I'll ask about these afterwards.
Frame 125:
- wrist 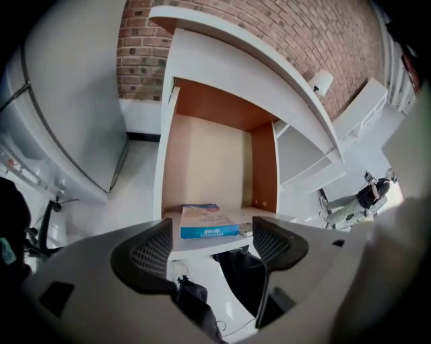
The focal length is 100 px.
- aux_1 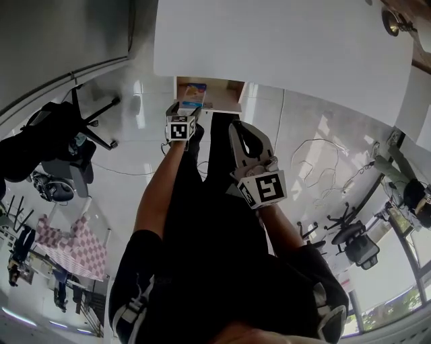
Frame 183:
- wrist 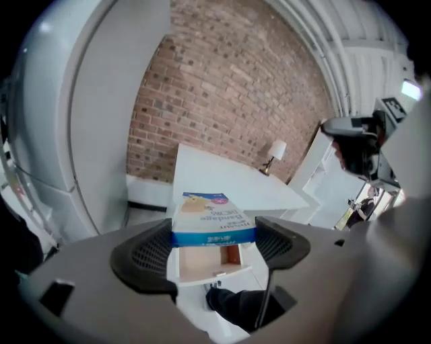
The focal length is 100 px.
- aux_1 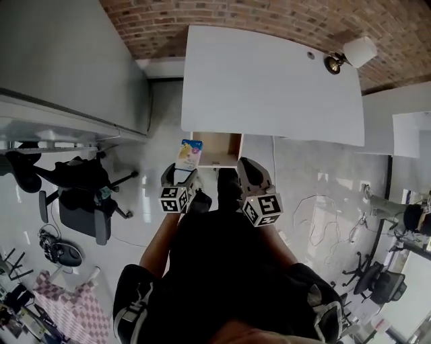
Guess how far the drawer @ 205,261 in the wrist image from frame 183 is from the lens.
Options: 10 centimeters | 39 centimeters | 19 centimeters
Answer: 39 centimeters
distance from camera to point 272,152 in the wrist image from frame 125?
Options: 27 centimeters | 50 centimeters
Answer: 27 centimeters
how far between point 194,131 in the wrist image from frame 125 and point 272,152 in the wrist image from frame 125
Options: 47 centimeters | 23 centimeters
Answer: 23 centimeters
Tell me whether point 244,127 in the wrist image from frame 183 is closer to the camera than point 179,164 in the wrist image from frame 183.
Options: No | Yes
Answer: No
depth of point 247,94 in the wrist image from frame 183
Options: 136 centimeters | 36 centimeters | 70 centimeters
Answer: 70 centimeters
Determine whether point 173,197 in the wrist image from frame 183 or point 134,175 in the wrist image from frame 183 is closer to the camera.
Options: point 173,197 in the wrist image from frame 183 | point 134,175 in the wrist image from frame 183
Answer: point 173,197 in the wrist image from frame 183
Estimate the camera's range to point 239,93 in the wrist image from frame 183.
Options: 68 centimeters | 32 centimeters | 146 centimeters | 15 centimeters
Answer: 68 centimeters
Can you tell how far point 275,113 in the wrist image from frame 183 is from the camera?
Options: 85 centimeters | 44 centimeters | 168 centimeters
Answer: 85 centimeters
